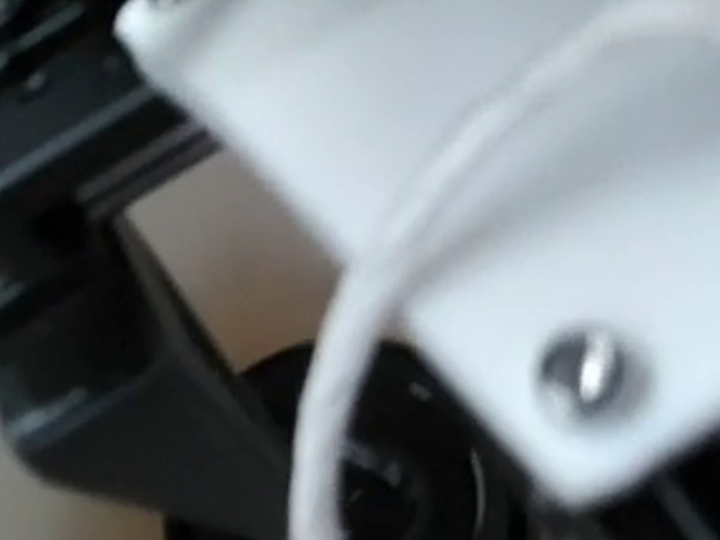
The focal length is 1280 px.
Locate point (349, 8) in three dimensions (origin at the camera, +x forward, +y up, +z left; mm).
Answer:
(111, 23, 1)

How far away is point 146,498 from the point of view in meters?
0.155

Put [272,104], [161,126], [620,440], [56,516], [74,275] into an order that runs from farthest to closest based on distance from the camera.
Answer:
1. [56,516]
2. [74,275]
3. [161,126]
4. [272,104]
5. [620,440]

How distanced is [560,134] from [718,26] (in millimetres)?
16

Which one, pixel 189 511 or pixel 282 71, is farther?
pixel 189 511

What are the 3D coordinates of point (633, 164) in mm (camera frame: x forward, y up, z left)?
(93, 8, -20)

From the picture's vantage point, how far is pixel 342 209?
0.099 meters

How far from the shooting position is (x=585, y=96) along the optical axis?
0.096 meters

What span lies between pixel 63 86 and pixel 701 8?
0.250 ft

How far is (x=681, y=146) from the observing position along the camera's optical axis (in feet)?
0.304

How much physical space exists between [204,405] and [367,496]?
144mm

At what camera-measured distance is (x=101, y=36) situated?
0.469 feet

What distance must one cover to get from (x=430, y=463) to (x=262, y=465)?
0.128 metres

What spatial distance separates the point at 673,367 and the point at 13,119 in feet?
0.259

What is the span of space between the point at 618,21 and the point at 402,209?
1.9 centimetres

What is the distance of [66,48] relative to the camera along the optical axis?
15.1cm

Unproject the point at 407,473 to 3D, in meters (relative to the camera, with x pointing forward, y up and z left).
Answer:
(0.286, -0.046, -0.011)

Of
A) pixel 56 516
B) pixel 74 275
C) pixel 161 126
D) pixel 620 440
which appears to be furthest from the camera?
pixel 56 516

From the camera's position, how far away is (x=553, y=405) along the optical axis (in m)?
0.087

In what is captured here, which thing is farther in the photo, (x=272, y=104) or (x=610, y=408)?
(x=272, y=104)

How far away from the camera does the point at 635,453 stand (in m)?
0.084

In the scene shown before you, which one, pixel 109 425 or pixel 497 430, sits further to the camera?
pixel 109 425

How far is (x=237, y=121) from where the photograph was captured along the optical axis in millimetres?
107
